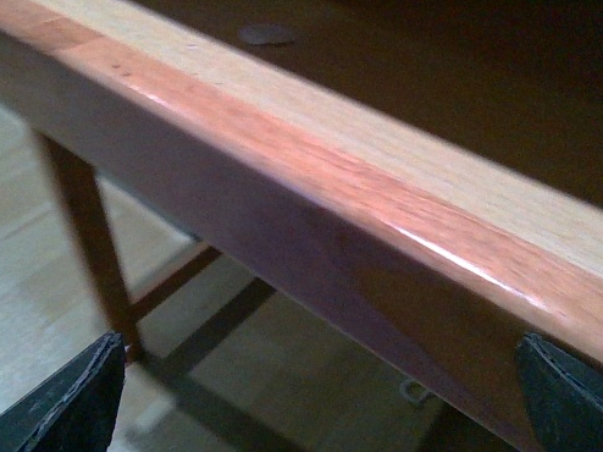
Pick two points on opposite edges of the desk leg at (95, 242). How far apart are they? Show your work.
Physical size ≈ 4.5 cm
Opposite edges: (79, 248), (111, 237)
Size in the image = √((111 − 79)² + (248 − 237)²) = 34 px
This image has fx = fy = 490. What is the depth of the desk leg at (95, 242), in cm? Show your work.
Depth = focal length × physical size / size in the image = 490 × 4.5 / 34 = 64.9 cm
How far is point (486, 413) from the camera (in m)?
0.120
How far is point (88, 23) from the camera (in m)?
0.235
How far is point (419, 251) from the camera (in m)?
0.109
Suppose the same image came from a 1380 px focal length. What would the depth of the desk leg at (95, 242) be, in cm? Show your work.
Depth = focal length × physical size / size in the image = 1380 × 4.5 / 34 = 182.6 cm
